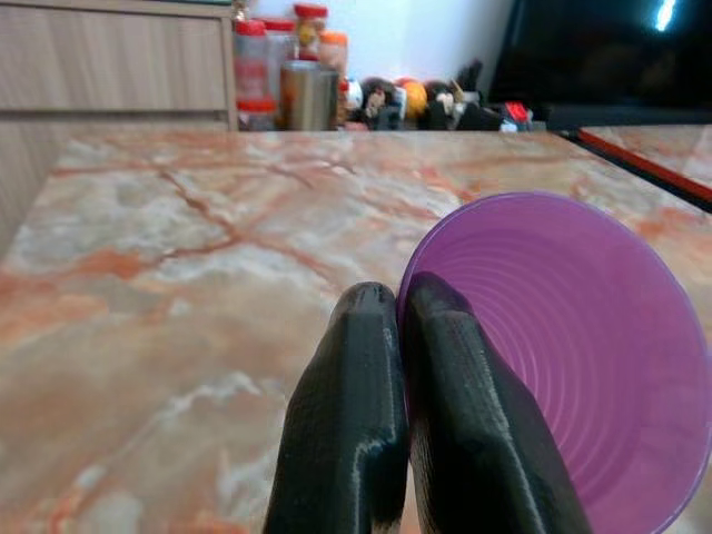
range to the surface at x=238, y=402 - 29 centimeters
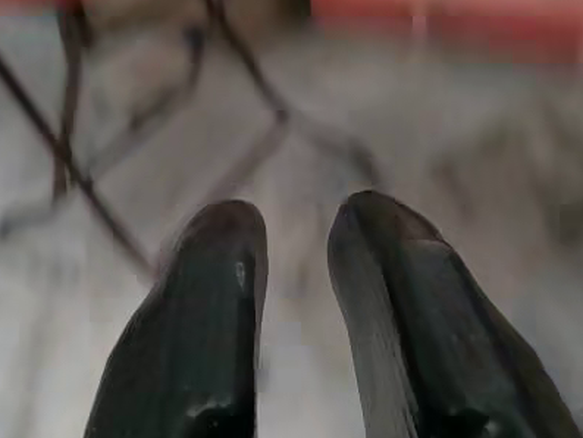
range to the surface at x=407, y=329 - 7 centimeters
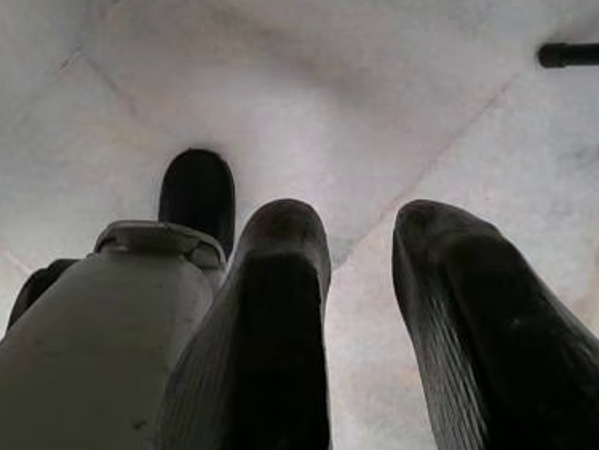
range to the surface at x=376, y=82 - 64 centimeters
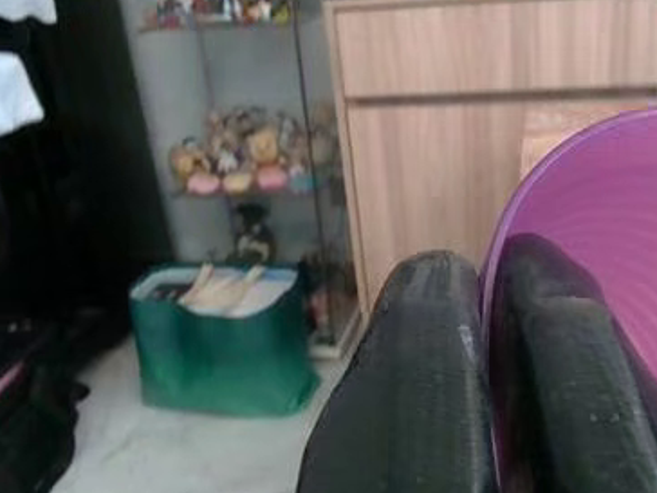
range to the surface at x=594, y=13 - 105 centimeters
